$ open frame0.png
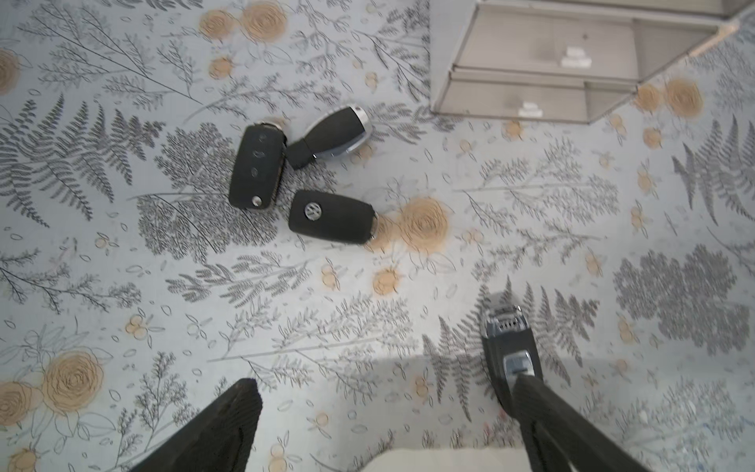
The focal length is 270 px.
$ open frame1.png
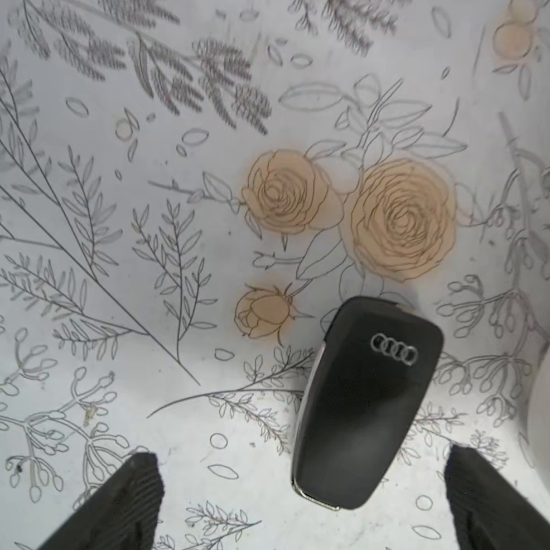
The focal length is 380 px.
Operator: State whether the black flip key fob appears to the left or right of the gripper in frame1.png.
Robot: right
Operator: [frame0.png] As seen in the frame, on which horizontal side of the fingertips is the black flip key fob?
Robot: left
